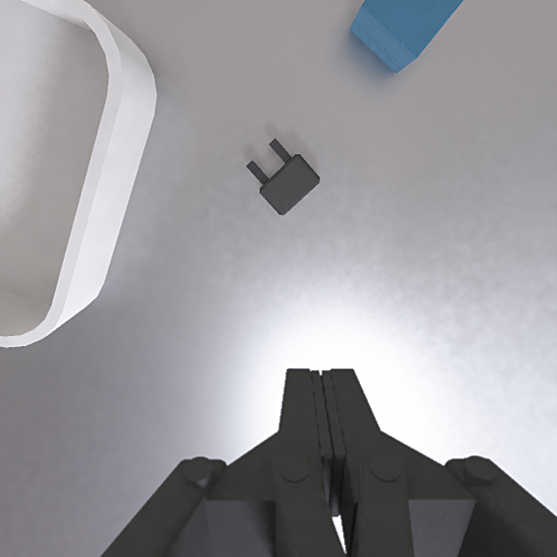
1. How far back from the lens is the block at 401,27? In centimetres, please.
approx. 23.0 centimeters
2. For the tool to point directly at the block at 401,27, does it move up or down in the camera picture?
up
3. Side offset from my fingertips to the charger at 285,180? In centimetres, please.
left by 0.3 centimeters
